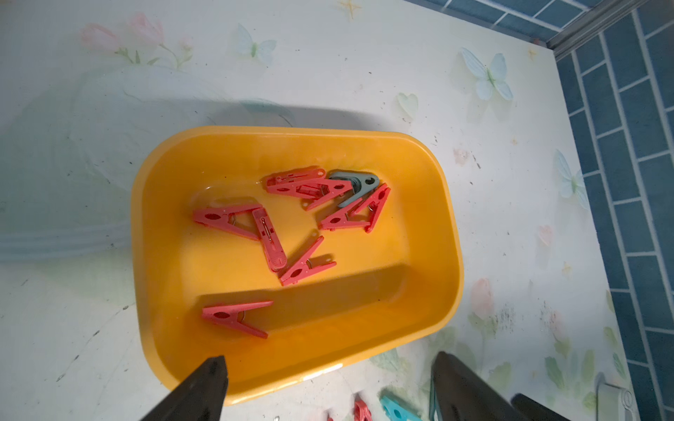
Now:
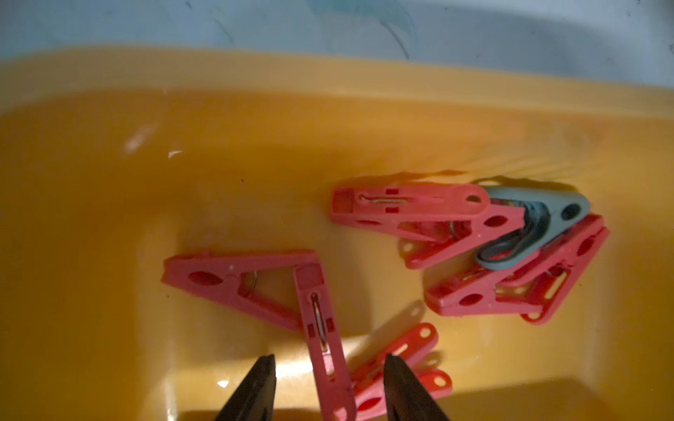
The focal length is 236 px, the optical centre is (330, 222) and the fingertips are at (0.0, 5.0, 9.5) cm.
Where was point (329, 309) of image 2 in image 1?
[271, 225]
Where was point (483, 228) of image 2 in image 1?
[334, 189]
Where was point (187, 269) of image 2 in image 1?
[204, 212]
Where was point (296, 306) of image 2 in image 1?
[255, 225]
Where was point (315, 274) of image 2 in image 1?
[263, 212]
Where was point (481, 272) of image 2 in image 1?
[339, 209]
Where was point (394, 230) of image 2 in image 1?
[295, 193]
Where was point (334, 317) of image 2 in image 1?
[274, 228]
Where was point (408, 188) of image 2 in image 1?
[296, 172]
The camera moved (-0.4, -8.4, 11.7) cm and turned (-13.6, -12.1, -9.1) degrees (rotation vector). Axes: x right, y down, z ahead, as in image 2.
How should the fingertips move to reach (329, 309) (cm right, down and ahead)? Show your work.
In image 1: (271, 225)
Lens distortion: small
With the camera's turn undone = (271, 225) rotated by (13.6, 12.1, 9.1) degrees = (326, 163)
Parallax in y = 163 - 309 = -146 px
Pixels from centre = 163 - 222 = -59 px
Depth = (focal length * move down - pixels from centre * move ahead) / parallax = (236 * (-8.4) - (-59) * 11.7) / (-146) = (-1982.4 - (-690.3)) / (-146) = -1292.1 / (-146) = 8.8 cm
Right of the camera ≈ 0.0 cm
Down from the camera ≈ 3.0 cm
Offset = (right, down, depth) - fingertips = (0.0, 3.0, 8.8) - (0.0, 5.0, 9.5) = (0.0, -2.0, -0.7) cm
Between the fingers? no
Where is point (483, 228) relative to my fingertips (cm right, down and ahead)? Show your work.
In image 1: (334, 189)
Lens distortion: small
With the camera's turn undone = (334, 189) rotated by (13.6, 12.1, 9.1) degrees = (397, 132)
Parallax in y = 132 - 228 = -96 px
Pixels from centre = 132 - 222 = -90 px
Depth = (focal length * move down - pixels from centre * move ahead) / parallax = (236 * (-8.4) - (-90) * 11.7) / (-96) = (-1982.4 - (-1053)) / (-96) = -929.4 / (-96) = 9.7 cm
Right of the camera = (x - centre x) * depth / focal length = (483 - 330) * 9.7 / 236 = 6.3 cm
Down from the camera = (y - centre y) * depth / focal length = (228 - 222) * 9.7 / 236 = 0.2 cm
Offset = (right, down, depth) - fingertips = (6.3, 0.2, 9.7) - (0.0, 5.0, 9.5) = (6.3, -4.8, 0.2) cm
Between the fingers? no
